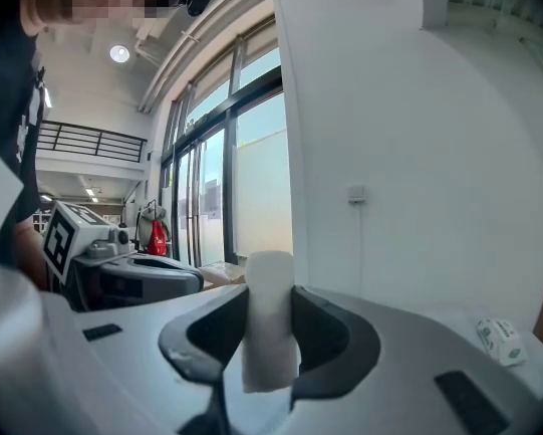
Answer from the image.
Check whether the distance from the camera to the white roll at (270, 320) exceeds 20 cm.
no

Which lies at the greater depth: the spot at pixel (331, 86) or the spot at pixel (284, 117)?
the spot at pixel (284, 117)

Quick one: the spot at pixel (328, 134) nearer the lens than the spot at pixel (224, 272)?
yes

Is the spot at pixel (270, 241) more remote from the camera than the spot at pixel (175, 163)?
no

